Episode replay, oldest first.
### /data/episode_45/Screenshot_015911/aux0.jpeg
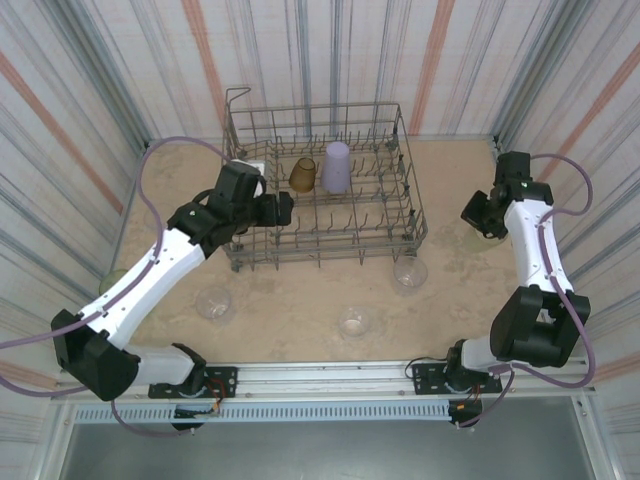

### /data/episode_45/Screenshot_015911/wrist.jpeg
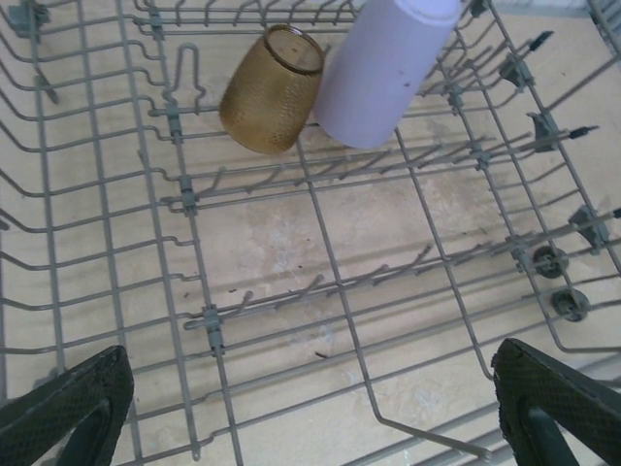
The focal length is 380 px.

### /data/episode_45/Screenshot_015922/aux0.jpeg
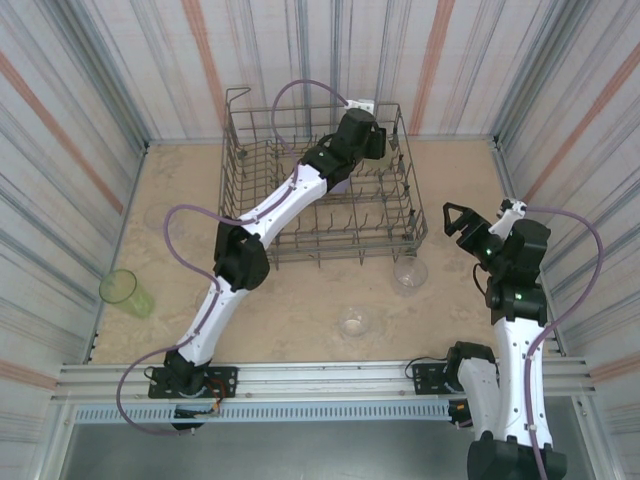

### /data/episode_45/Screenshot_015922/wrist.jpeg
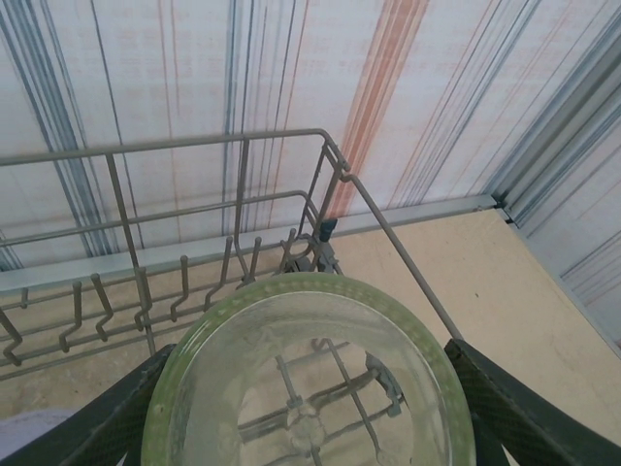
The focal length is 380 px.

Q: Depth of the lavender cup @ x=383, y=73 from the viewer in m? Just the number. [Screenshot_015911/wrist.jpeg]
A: 0.282
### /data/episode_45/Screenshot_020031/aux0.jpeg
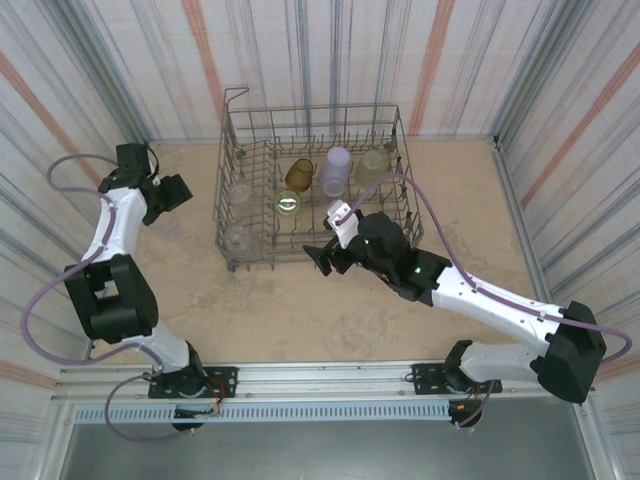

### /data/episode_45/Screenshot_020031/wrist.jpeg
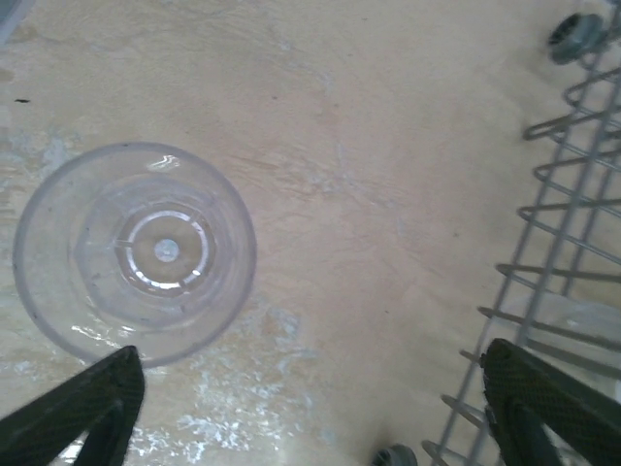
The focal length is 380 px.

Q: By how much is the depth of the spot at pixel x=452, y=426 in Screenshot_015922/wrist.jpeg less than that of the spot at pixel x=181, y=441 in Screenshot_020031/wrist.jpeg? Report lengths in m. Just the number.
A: 0.148
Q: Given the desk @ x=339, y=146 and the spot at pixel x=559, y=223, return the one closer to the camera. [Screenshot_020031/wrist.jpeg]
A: desk @ x=339, y=146
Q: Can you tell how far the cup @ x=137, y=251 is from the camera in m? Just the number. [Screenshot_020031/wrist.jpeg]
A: 0.221
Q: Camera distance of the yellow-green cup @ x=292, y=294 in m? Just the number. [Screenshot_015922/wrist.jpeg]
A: 0.091
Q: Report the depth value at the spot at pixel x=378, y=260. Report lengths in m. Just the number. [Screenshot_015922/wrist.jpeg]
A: 0.433
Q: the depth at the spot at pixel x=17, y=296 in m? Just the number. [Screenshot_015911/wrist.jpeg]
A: 0.291
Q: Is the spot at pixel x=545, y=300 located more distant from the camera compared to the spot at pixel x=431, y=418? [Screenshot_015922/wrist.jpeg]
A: Yes
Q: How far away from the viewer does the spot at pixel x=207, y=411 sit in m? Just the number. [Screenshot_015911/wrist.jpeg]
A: 0.295
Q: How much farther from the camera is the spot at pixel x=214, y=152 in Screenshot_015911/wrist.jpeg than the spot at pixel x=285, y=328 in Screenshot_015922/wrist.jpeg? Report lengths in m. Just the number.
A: 0.277
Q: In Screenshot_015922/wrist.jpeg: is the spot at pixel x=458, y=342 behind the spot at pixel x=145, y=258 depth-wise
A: No
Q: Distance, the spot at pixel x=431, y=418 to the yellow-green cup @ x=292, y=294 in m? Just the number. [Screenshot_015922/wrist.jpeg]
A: 0.040
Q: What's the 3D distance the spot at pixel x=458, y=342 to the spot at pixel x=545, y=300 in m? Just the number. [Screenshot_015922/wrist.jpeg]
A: 0.437
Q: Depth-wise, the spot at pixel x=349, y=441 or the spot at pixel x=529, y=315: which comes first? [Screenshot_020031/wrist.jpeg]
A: spot at pixel x=529, y=315
